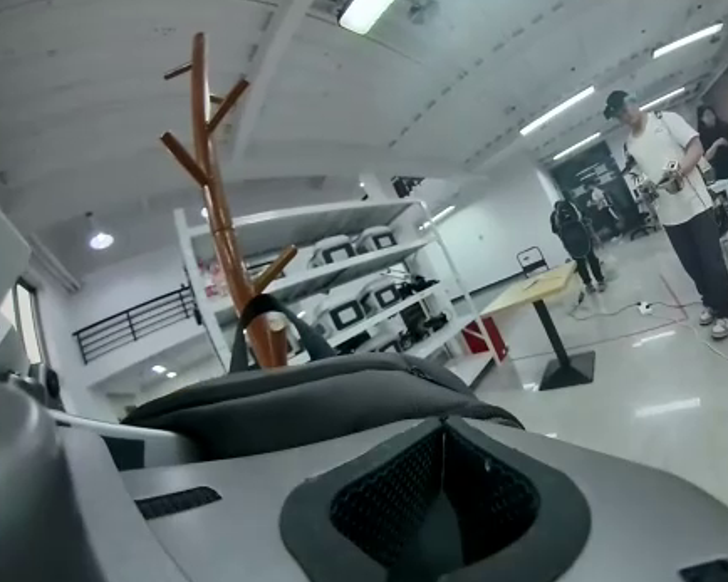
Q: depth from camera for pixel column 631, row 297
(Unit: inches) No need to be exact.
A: approx. 62 in
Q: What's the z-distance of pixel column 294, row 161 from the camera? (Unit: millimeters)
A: approx. 2366 mm
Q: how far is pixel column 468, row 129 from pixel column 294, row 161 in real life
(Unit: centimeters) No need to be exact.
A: approx. 251 cm
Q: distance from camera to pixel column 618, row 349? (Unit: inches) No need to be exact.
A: approx. 46 in
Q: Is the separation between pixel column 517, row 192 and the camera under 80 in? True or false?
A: false
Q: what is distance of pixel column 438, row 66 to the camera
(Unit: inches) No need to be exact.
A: approx. 74 in
